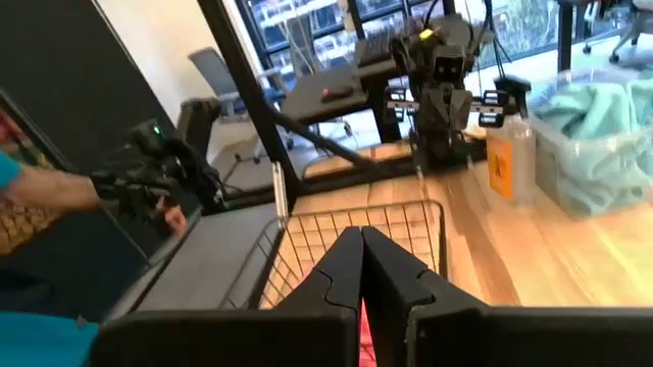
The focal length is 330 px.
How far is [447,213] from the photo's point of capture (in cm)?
61.8

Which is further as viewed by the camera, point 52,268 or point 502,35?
point 502,35

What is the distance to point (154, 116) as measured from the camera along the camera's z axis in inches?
99.10

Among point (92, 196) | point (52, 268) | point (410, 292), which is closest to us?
point (410, 292)

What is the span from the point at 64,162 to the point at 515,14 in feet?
12.314

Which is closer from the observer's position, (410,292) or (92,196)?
(410,292)

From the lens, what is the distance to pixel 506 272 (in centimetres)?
47.4

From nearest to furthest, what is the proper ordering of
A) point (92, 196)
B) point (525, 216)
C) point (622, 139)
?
point (622, 139) → point (525, 216) → point (92, 196)

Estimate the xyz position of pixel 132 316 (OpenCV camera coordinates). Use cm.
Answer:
(-2.1, 1.4, 3.5)

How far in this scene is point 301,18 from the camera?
2983 mm

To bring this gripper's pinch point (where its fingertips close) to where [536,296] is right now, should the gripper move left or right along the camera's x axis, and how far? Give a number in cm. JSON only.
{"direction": "right", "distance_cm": 25.7}

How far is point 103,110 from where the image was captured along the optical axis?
213.9 cm

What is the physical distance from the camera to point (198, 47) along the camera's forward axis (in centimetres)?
334.4

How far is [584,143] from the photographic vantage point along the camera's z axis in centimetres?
43.4

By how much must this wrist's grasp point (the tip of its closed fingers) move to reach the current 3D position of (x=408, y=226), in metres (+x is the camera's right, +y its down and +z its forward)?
(0.129, 0.061, 0.500)

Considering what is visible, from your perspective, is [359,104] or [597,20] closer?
[359,104]

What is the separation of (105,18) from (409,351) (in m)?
2.875

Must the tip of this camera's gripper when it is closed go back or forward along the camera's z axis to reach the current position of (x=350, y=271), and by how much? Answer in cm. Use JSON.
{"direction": "back", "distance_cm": 3.6}

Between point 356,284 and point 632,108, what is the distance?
0.582 meters

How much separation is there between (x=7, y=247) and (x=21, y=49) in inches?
41.37

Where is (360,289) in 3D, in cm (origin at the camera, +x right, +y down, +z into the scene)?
(0.6, 2.2, 7.0)

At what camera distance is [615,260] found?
1.434 ft

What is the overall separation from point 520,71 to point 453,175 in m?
2.867

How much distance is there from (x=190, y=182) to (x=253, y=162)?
2560mm

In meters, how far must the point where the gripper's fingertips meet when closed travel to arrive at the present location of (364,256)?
0.024

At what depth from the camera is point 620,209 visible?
0.494m

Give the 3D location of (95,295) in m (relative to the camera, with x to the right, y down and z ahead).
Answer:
(-1.444, 0.680, 1.991)
